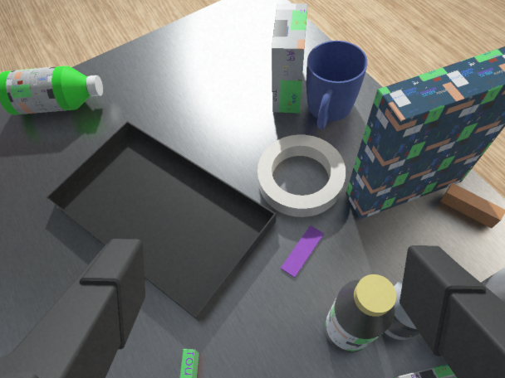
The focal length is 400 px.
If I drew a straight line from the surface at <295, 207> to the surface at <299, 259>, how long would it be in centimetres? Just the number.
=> 6.3
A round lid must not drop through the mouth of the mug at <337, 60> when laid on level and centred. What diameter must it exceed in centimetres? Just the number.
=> 7.3
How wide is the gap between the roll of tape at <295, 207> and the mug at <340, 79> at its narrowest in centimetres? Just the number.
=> 1.2
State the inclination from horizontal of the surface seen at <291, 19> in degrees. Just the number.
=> 0
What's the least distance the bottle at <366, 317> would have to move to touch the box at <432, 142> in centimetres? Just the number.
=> 11.0
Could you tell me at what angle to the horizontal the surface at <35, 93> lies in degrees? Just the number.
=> 51
